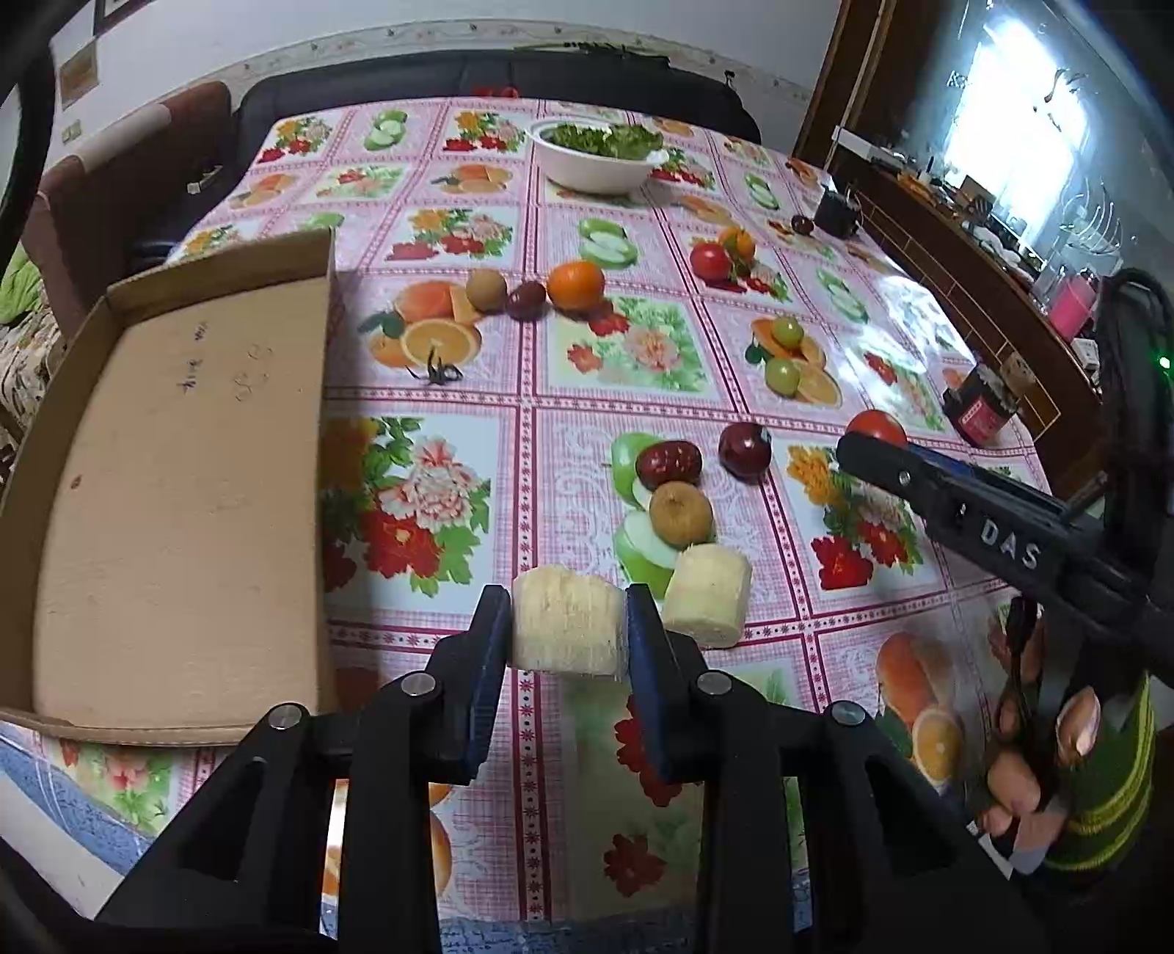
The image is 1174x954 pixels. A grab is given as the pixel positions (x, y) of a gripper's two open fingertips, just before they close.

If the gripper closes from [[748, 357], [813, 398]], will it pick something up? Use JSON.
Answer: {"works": true}

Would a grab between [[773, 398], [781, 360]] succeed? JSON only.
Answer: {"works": true}

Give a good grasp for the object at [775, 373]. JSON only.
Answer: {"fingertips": [[732, 358], [825, 398]]}

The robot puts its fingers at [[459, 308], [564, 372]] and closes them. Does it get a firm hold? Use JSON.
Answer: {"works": false, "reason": "misses"}

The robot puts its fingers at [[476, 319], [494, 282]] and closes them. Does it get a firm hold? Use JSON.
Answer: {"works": true}

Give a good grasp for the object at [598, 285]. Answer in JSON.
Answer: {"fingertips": [[508, 277], [613, 329]]}

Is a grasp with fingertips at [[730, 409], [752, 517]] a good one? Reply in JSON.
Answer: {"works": true}

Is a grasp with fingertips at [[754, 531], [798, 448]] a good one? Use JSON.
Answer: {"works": false, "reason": "misses"}

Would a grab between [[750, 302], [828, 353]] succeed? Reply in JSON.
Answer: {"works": false, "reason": "slips"}

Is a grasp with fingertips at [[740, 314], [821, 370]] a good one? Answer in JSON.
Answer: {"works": false, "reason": "slips"}

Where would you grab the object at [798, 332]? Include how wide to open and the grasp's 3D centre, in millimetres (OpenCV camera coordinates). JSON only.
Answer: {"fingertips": [[762, 319], [808, 353]], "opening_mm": 42, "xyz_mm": [159, -105, 287]}

